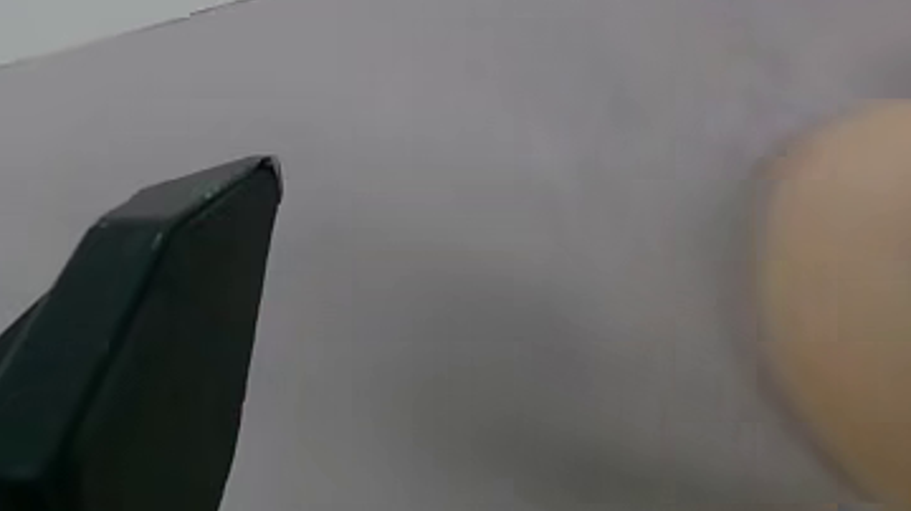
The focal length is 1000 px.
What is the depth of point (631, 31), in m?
0.155
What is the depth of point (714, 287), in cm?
13.4
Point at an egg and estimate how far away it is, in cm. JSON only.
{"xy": [871, 342], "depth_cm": 10.9}
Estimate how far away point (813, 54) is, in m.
0.152
